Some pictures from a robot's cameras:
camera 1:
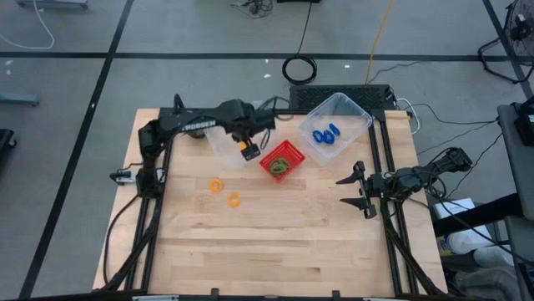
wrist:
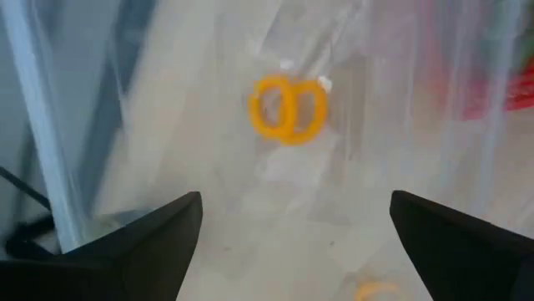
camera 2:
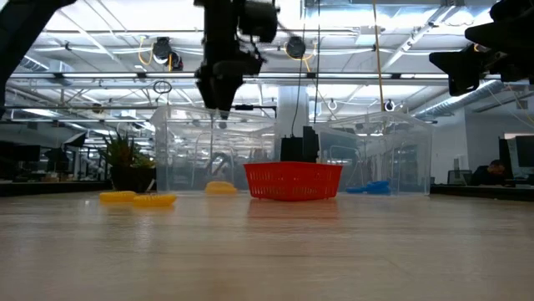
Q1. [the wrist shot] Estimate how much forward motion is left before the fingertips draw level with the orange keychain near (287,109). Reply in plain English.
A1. 14.0 cm in the pointing direction.

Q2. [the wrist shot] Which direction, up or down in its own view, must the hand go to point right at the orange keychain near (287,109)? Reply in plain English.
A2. That's a move up.

